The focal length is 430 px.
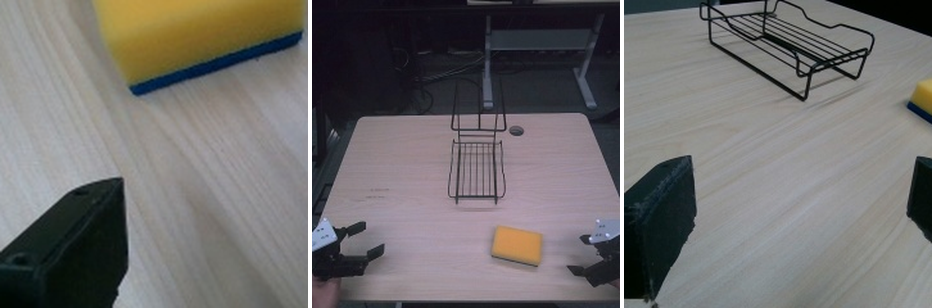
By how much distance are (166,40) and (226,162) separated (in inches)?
1.80

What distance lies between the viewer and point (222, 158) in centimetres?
15.2

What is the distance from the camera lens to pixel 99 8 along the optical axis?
0.480 feet

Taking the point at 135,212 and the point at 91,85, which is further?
the point at 91,85

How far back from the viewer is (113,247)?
82 millimetres

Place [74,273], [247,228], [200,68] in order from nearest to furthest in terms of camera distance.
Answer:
[74,273] → [247,228] → [200,68]

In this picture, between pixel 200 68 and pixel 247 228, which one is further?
pixel 200 68

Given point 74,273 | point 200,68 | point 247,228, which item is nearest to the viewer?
point 74,273

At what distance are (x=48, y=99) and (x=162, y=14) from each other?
6.2 centimetres

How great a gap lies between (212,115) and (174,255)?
0.05 metres

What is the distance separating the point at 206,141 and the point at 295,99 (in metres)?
0.04

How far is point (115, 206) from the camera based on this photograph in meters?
0.08

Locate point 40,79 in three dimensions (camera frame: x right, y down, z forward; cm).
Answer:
(-4.3, -2.9, 18.1)

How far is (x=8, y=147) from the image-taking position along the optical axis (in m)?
0.17

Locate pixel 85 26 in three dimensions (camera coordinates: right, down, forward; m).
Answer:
(-0.026, -0.052, 0.187)

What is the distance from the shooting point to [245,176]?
0.15 meters

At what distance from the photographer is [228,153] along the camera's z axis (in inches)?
5.98

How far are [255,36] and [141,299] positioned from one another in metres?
0.10

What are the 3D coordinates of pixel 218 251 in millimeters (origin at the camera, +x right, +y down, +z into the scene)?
(21, 32, 140)

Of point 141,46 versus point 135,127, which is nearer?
point 141,46

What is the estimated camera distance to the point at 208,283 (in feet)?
0.45

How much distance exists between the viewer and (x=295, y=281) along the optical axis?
13.0cm

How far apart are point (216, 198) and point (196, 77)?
0.160 feet
